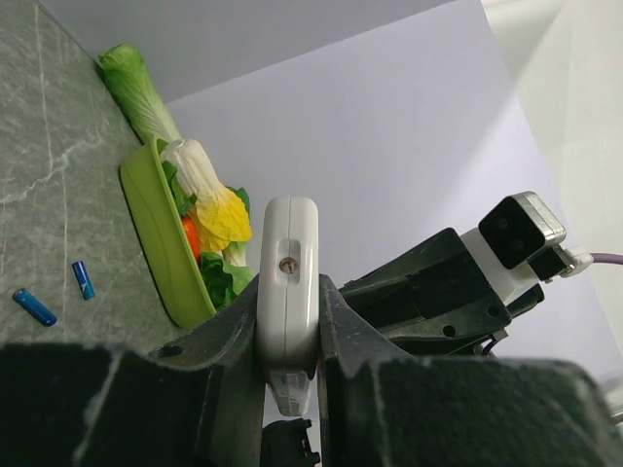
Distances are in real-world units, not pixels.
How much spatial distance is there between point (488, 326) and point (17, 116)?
1.687ft

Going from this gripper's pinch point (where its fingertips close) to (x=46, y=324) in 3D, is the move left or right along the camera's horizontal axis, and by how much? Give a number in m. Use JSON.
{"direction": "left", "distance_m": 0.236}

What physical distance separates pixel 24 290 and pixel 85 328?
0.087m

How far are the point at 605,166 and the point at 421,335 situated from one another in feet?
3.159

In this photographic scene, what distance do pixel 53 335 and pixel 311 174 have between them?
639 millimetres

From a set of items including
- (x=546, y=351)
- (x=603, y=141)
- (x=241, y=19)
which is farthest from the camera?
(x=603, y=141)

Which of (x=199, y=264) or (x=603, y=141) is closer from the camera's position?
(x=199, y=264)

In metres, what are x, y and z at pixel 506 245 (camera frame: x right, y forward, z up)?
(0.137, 0.264, -0.007)

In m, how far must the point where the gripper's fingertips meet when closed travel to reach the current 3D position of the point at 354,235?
0.730

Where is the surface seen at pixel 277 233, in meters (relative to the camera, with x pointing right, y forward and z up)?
(-0.009, 0.109, 0.001)

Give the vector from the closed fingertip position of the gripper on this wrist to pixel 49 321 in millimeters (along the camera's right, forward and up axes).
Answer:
(-234, 197, -61)

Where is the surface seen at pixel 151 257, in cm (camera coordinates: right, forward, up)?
(-25.5, 61.0, -3.4)

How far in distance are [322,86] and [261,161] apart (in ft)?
0.786

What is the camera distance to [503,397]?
0.032 meters

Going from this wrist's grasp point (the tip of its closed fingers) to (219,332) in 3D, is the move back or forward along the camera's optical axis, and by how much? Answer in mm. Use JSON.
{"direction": "back", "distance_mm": 62}

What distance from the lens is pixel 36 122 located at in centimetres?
45.4

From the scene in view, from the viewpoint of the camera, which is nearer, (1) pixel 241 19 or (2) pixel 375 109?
(1) pixel 241 19

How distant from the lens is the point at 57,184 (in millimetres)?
451

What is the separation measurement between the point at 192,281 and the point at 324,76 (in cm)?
61.0

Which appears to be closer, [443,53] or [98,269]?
[98,269]

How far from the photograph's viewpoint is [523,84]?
36.70 inches

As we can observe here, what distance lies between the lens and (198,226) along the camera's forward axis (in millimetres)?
649

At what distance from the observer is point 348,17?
0.872 metres

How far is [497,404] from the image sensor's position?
0.032 meters

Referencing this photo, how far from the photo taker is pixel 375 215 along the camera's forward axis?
2.875 feet

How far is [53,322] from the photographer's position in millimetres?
350

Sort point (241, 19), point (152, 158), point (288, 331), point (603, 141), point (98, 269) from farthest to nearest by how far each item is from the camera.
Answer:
point (603, 141) → point (241, 19) → point (152, 158) → point (98, 269) → point (288, 331)
